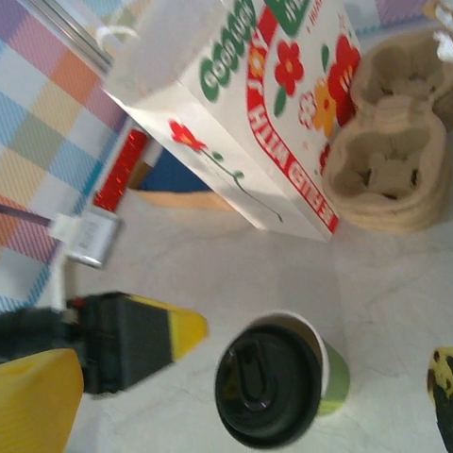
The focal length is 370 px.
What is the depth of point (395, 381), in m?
0.34
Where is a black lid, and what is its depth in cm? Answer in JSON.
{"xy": [267, 386], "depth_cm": 26.5}
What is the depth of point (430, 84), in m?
0.39
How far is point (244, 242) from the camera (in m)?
0.51
